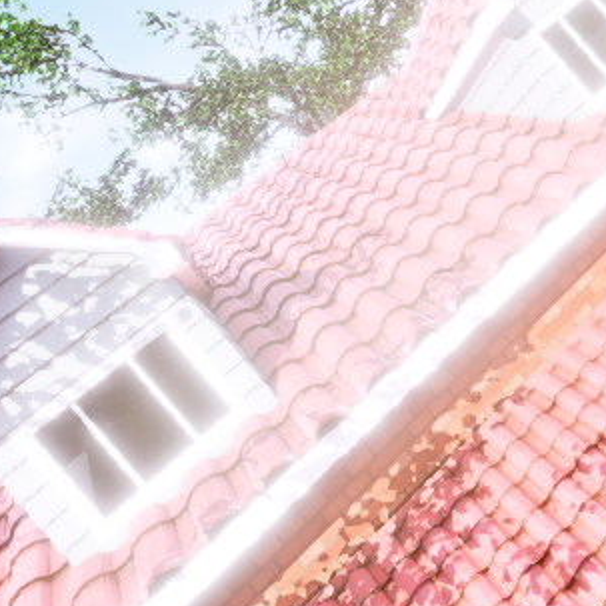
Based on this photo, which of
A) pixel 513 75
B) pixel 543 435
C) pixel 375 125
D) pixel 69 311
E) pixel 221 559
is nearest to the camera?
pixel 221 559

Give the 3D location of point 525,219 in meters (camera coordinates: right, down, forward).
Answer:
(2.00, -0.76, 5.45)

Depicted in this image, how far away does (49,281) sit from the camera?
5845 millimetres

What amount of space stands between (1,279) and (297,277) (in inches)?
112

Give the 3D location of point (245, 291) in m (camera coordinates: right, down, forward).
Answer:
(-0.61, -0.18, 7.84)

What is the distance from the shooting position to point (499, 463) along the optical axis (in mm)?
5560

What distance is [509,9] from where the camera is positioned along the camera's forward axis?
586 cm

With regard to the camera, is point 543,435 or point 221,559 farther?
point 543,435

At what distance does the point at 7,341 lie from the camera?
5.80 m

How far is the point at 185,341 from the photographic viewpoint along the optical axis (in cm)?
584

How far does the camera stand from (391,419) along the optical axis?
5.81m

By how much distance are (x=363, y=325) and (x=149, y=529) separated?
229 centimetres

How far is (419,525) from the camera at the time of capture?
554cm

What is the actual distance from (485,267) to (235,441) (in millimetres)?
2535

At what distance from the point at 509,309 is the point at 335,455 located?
2.16 m

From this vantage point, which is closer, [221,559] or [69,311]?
[221,559]

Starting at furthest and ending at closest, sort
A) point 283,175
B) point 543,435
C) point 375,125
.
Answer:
point 283,175
point 375,125
point 543,435

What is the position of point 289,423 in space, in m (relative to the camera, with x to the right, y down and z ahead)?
(-0.06, 0.95, 5.53)

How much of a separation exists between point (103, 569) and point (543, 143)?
5395 millimetres

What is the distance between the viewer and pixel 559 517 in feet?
16.3

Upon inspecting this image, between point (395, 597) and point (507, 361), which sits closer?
point (395, 597)

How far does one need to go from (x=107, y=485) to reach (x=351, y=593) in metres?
9.36

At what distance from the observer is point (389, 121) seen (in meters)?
9.27
